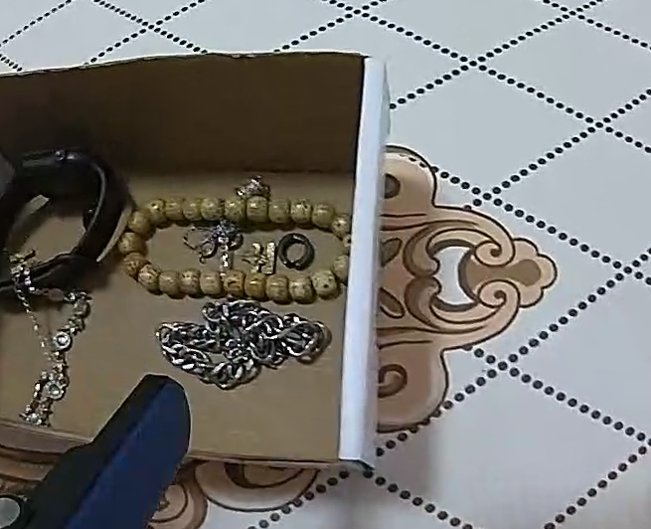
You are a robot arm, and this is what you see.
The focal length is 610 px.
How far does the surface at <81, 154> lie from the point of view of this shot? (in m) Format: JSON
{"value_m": 0.224}

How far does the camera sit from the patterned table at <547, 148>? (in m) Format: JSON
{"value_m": 0.238}

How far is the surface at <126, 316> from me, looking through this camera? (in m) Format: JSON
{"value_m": 0.232}

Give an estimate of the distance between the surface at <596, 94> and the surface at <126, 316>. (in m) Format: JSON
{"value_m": 0.220}

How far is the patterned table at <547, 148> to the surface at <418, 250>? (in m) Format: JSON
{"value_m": 0.071}

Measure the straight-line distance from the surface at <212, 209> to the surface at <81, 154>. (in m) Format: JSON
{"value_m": 0.057}

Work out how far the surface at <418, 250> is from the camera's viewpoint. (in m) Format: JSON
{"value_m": 0.230}

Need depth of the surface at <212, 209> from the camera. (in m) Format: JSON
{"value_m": 0.231}

